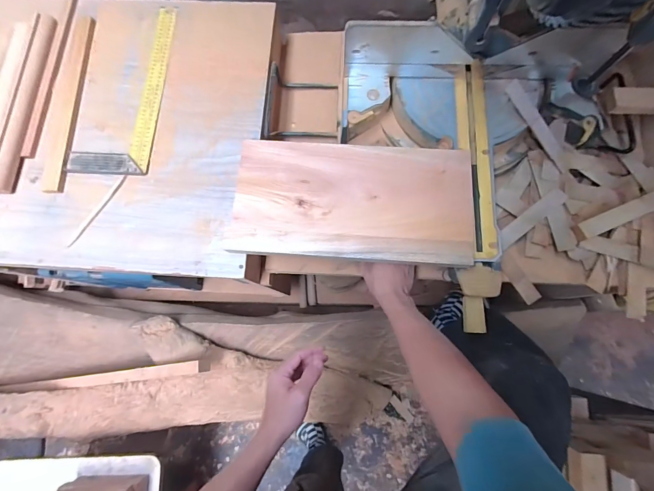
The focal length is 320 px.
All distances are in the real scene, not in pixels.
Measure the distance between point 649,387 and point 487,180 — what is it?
4.947 feet

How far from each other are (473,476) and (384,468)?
49.17 inches

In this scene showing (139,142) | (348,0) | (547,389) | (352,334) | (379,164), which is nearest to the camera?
(547,389)

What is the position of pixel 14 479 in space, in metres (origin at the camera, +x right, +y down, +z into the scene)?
(-0.947, 0.707, 0.962)

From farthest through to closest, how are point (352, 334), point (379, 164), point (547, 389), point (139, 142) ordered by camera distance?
1. point (352, 334)
2. point (139, 142)
3. point (379, 164)
4. point (547, 389)

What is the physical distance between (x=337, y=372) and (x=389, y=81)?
908 millimetres

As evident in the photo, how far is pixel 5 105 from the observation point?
0.646 metres

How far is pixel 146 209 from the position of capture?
0.610 meters

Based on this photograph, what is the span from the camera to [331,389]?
3.609ft

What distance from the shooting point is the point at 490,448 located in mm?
295

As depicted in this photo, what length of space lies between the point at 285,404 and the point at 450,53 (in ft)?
2.224

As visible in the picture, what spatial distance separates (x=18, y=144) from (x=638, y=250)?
4.116 feet

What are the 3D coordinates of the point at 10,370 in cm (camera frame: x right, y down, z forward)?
(-129.2, 51.1, 129.8)

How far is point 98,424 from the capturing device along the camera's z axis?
1.058m

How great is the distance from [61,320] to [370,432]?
1201mm

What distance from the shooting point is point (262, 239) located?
0.556 metres

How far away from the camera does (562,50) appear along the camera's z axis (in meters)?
0.639

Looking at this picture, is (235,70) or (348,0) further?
(348,0)

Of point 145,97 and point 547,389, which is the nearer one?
point 547,389

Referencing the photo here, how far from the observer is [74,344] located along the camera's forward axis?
112.0 centimetres

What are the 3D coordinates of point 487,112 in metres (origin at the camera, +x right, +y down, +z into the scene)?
(0.326, -0.270, 0.641)

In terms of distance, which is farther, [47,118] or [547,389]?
[47,118]

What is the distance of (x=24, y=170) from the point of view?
2.066ft
